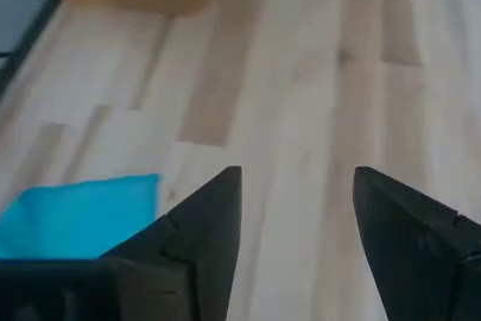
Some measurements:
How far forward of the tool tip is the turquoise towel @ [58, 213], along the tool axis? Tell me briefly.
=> Estimated 164 mm.
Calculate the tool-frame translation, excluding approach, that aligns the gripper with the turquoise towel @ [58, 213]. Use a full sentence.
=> Move the gripper 174 mm to the left and 127 mm down.
